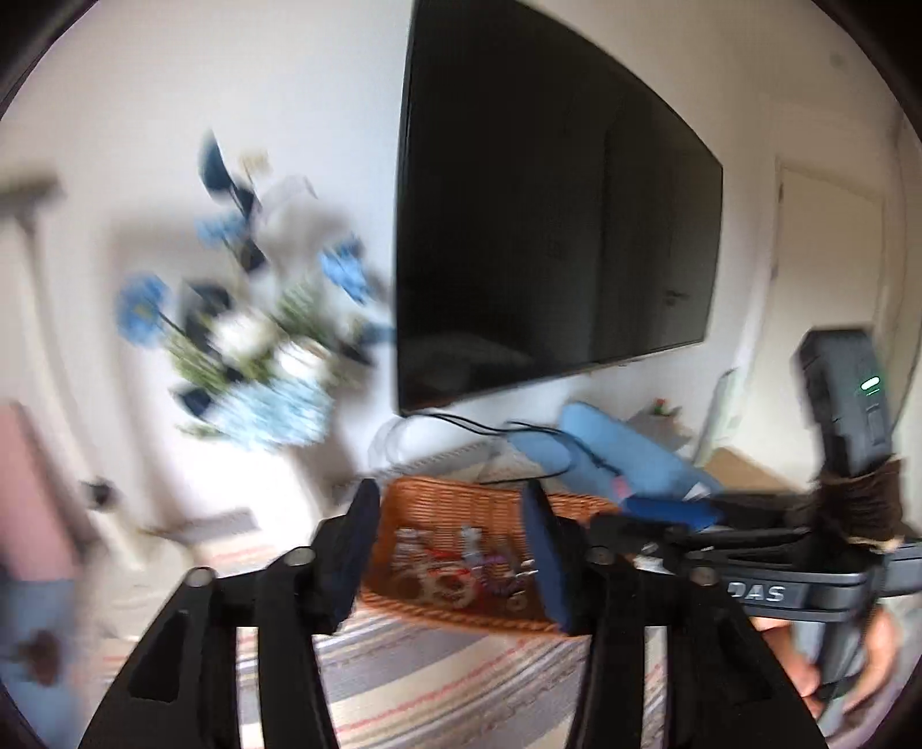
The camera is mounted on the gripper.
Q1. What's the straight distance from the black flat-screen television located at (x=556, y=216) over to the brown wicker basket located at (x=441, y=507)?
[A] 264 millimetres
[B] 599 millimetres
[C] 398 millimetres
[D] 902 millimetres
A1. C

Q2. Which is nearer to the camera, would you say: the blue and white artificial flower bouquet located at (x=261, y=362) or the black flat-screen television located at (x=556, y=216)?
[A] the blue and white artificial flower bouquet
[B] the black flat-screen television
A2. A

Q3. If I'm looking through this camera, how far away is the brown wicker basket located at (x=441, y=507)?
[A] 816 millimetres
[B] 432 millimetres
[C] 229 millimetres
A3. B

